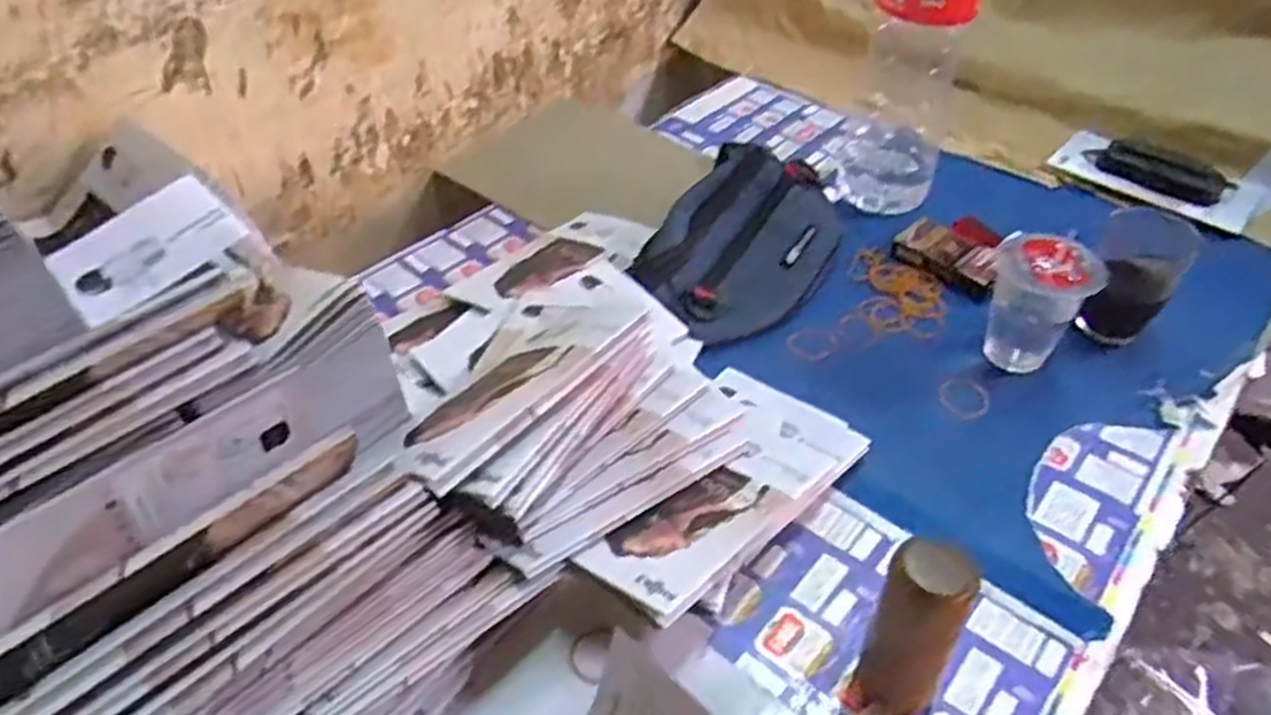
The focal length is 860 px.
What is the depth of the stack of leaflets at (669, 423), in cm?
57.2
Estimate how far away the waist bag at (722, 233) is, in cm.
72.6
